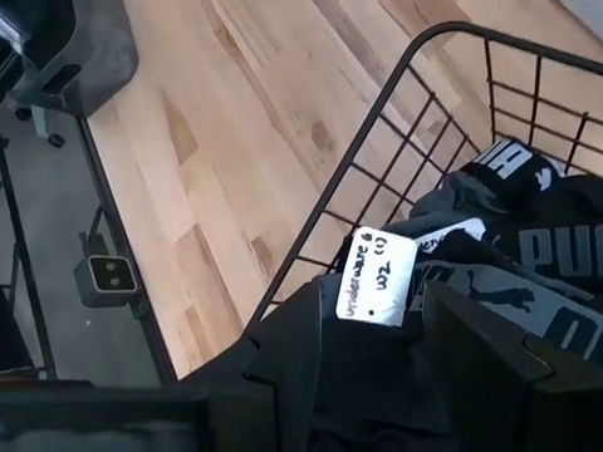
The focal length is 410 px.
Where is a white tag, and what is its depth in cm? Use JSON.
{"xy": [377, 271], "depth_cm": 21.3}
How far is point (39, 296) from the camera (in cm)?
200.3
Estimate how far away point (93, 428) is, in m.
0.04
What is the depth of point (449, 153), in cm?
30.8
